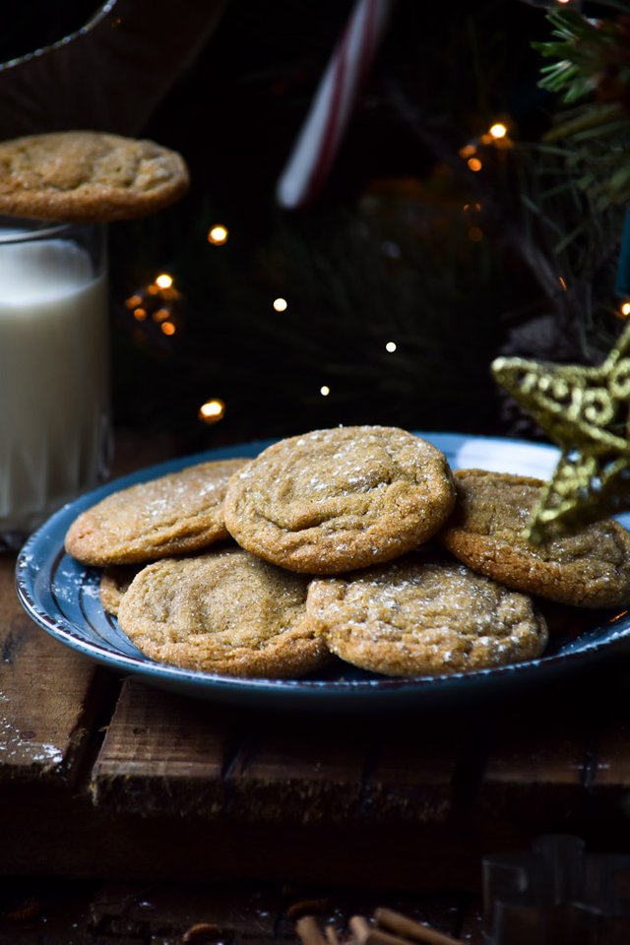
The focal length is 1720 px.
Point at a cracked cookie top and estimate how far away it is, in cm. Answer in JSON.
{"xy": [340, 499], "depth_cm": 57.8}
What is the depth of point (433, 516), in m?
0.563
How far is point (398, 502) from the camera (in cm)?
56.8
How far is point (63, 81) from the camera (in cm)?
72.2
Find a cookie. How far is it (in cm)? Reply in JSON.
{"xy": [424, 619], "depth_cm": 54.5}
